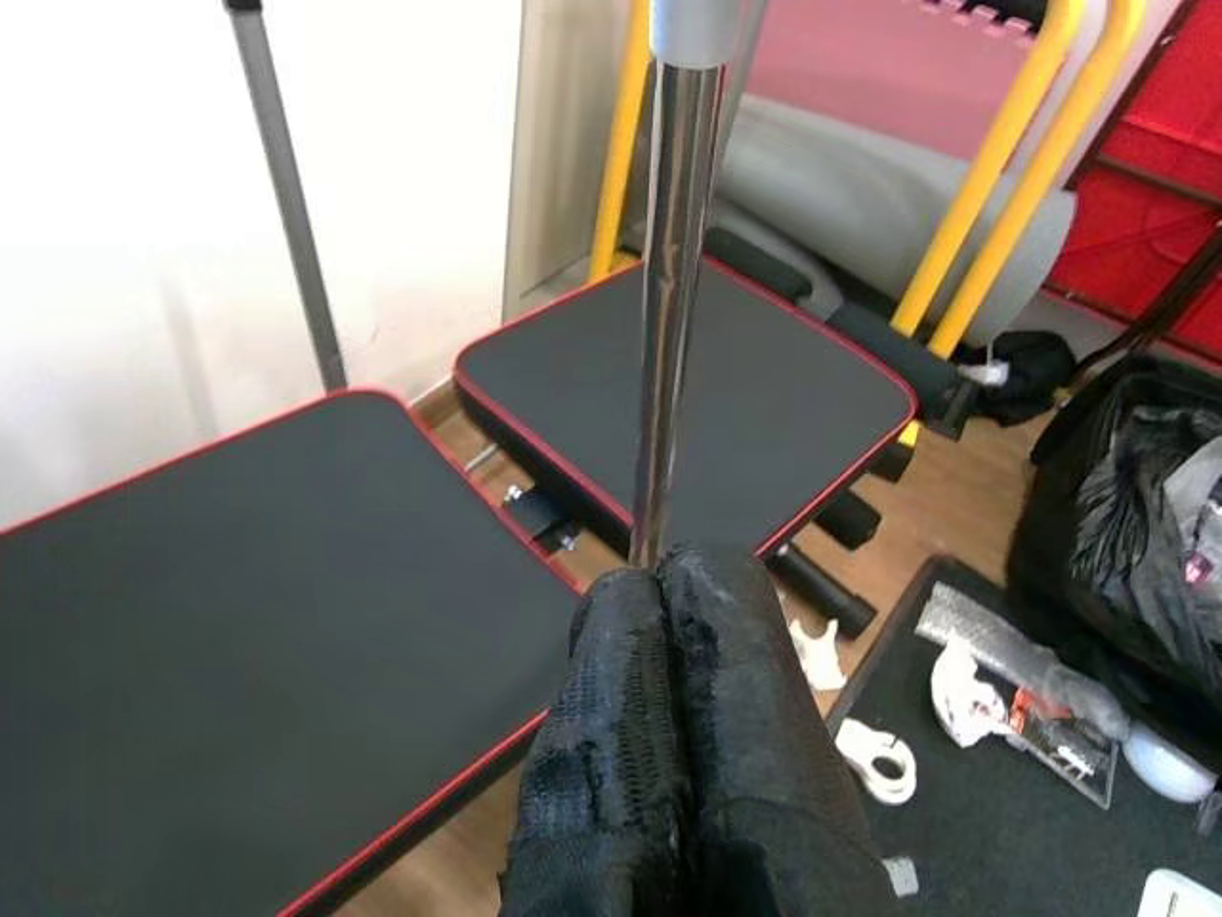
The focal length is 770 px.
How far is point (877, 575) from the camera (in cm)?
105.1
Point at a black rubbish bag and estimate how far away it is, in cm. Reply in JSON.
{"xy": [1100, 591], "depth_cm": 85.8}
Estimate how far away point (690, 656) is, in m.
0.075
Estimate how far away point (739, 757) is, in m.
0.063
